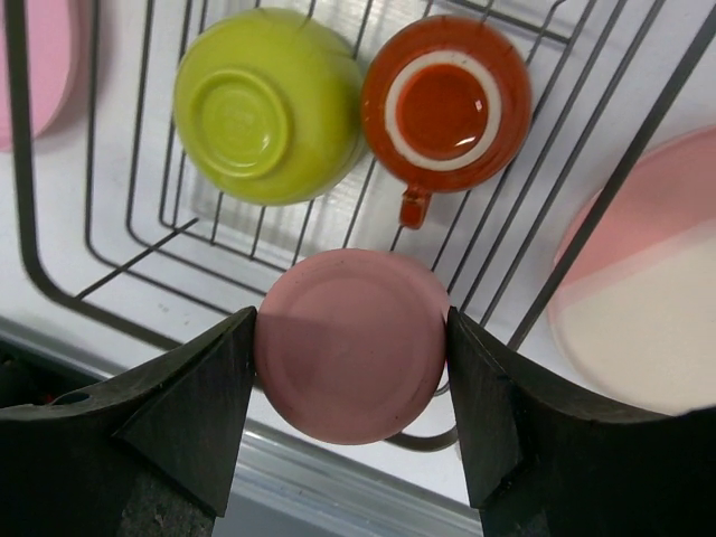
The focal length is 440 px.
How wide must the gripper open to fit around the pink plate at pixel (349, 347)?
About 2.3 in.
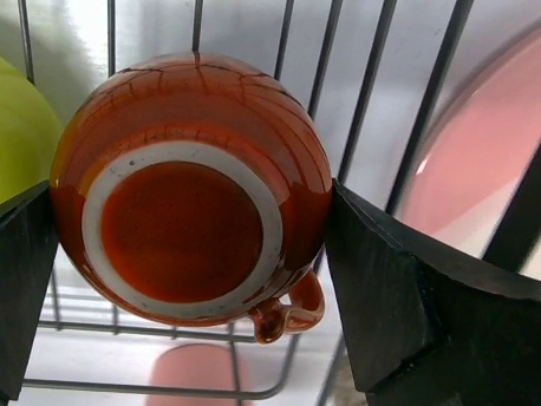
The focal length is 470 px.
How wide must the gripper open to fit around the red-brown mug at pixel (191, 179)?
About 2.9 in.
